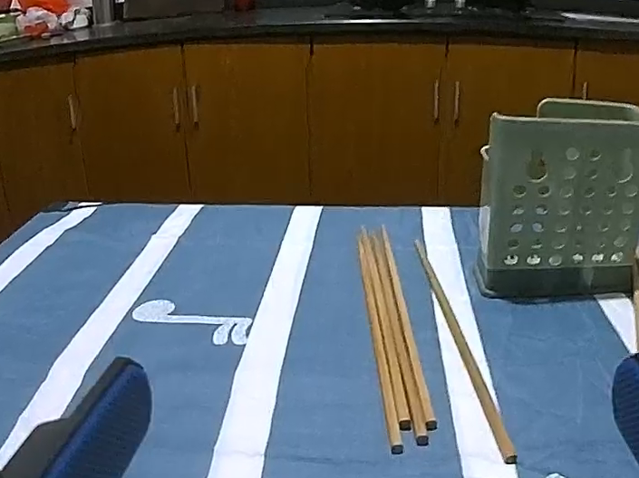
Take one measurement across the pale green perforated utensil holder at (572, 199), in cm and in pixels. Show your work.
Physical span ≈ 16.2 cm
Opposite edges: (562, 297), (576, 100)
Span in the image = √((576 − 562)² + (297 − 100)²) = 197 px
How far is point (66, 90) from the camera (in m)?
1.548
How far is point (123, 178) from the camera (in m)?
1.663
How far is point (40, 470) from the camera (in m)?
0.073
